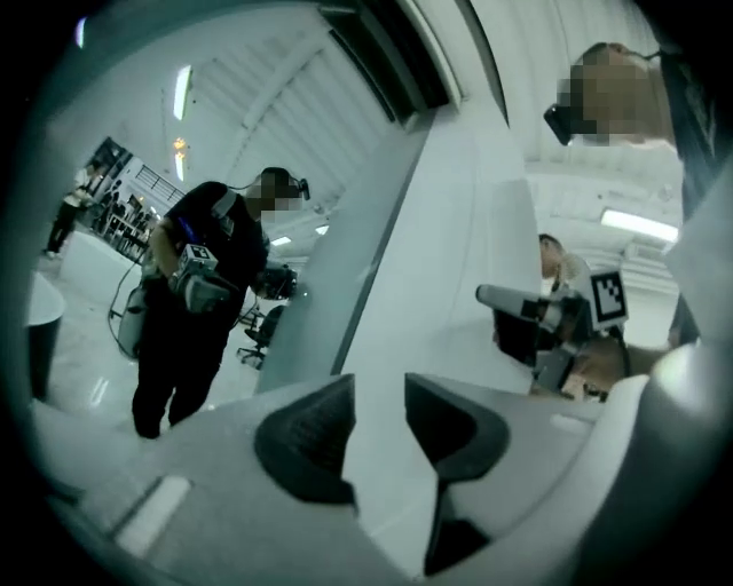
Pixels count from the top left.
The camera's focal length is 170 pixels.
Q: Is the gap between the camera and the spot at pixel 480,382 smaller than 0.4 m? (yes/no)
A: yes
Q: how far between the spot at pixel 314,202 and the spot at pixel 375,369
Round it.
A: 2.86 m
Q: what is distance of the spot at pixel 375,369 to the camera
Round it.
A: 0.34 m
Q: The spot at pixel 391,213 and the spot at pixel 426,355: which of them is farther from the lens?
A: the spot at pixel 391,213
